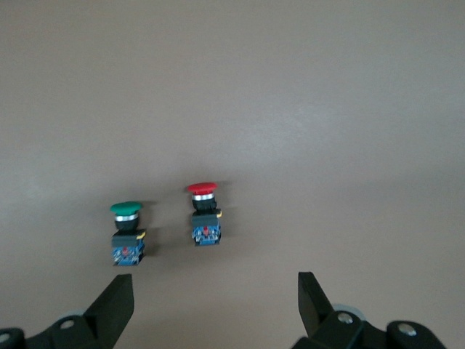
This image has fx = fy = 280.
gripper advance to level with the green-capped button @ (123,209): 19 centimeters
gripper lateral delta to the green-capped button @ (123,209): 13 centimeters to the left
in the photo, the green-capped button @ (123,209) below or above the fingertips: above
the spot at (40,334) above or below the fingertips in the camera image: below
